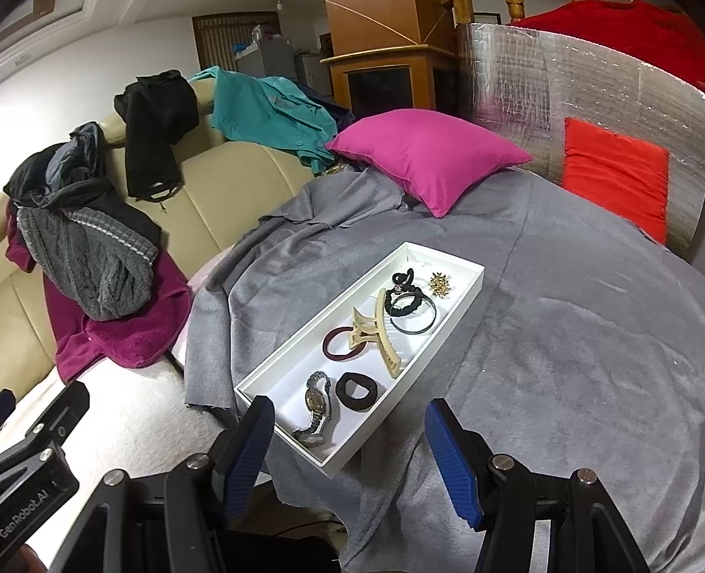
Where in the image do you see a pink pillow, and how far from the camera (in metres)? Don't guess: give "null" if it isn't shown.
(426,153), 0.600 metres
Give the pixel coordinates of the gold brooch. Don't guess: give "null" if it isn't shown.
(441,284)
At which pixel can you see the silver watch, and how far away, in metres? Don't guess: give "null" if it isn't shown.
(316,406), 0.299 metres
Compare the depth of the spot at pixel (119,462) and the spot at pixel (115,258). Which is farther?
the spot at pixel (115,258)
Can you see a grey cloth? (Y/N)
Y
